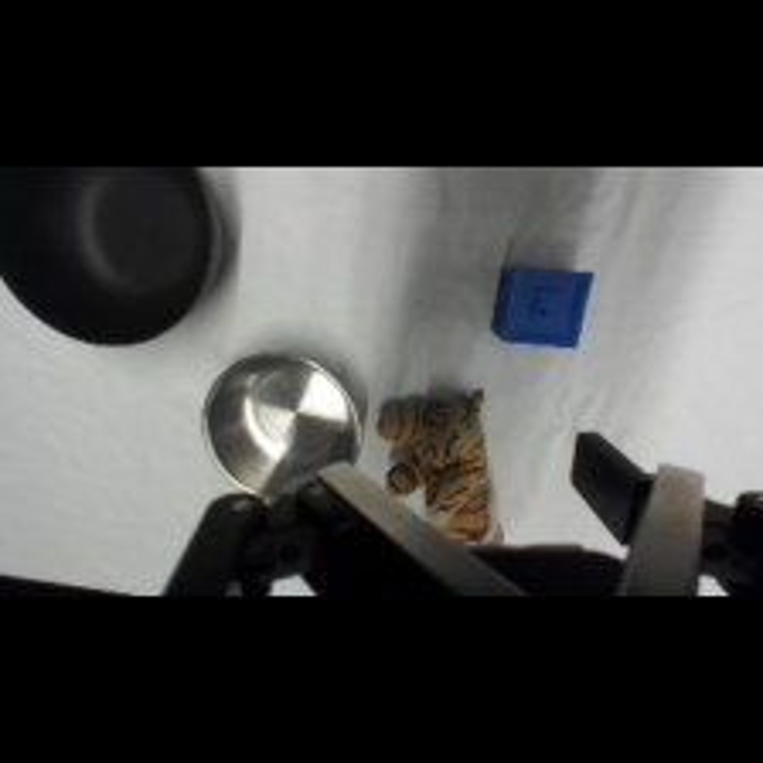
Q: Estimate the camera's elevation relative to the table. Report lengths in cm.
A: 37 centimetres.
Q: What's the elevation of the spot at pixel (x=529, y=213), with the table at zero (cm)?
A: 0 centimetres.
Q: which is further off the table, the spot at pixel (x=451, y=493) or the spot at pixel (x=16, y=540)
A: The spot at pixel (x=451, y=493).
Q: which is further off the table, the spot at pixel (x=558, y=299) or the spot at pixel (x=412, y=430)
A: The spot at pixel (x=558, y=299).
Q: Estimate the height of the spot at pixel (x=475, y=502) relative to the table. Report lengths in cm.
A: 4 centimetres.
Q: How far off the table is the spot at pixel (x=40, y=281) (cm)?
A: 3 centimetres.
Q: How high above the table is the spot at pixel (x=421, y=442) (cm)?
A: 3 centimetres.
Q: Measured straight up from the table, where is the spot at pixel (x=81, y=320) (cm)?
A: 4 centimetres.
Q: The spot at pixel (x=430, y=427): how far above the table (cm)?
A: 3 centimetres.
